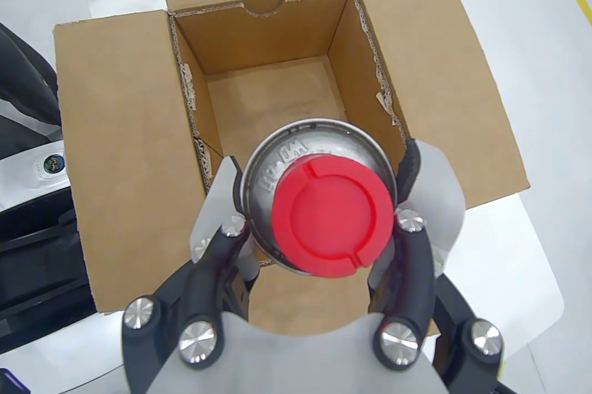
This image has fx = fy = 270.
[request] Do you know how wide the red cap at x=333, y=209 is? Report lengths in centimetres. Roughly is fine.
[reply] It measures about 3 cm.
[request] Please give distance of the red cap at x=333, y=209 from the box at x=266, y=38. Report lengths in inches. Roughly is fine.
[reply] roughly 15 in
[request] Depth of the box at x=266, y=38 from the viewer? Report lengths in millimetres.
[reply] 385 mm from the camera.
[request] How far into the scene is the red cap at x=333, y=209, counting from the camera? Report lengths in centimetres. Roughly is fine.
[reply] The depth is 7 cm.
